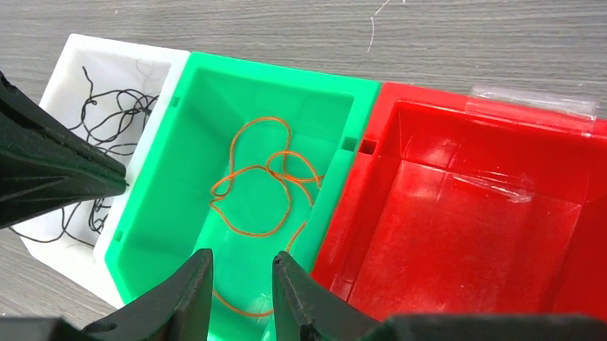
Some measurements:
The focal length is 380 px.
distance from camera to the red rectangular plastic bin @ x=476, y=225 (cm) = 22
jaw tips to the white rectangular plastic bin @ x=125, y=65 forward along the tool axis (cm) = 18
